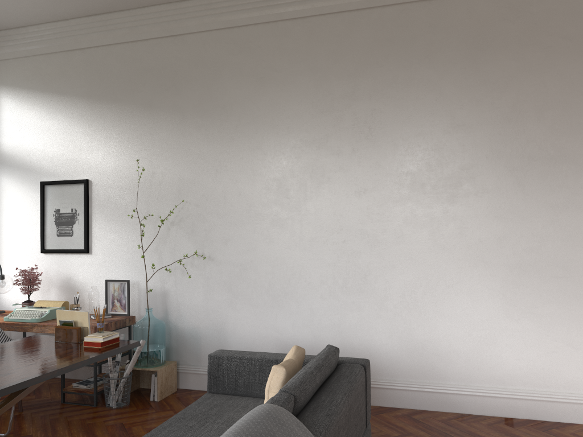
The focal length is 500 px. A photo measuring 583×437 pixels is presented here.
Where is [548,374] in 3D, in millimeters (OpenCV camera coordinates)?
(2142, 1206, 4206)

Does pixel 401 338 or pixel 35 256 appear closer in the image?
pixel 401 338

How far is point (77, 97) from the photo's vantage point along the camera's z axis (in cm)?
561

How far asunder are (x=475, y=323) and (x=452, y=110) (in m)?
1.88

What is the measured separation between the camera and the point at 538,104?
4245mm

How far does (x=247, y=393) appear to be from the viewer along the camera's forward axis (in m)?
3.81

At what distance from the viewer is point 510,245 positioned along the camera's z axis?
4.30 metres

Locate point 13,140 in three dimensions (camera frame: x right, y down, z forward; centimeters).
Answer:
(-323, -103, 587)

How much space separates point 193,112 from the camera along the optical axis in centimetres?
519

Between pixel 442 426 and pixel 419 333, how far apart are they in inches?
31.4

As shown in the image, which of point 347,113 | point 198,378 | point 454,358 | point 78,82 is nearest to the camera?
point 454,358

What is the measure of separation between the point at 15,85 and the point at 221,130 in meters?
2.71

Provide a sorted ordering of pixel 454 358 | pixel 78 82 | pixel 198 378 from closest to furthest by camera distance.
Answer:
pixel 454 358
pixel 198 378
pixel 78 82

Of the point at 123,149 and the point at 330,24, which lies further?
the point at 123,149

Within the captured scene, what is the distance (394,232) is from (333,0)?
2.25 metres

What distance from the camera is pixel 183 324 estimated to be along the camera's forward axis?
5.21m

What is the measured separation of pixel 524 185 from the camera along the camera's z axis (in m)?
4.27

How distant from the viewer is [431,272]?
4.49 metres

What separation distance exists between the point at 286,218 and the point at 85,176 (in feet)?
7.78

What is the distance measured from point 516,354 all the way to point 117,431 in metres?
3.36

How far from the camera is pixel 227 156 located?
16.6 feet

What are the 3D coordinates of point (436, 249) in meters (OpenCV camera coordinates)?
(1.29, 0.18, 4.47)

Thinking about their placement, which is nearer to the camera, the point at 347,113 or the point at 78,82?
the point at 347,113
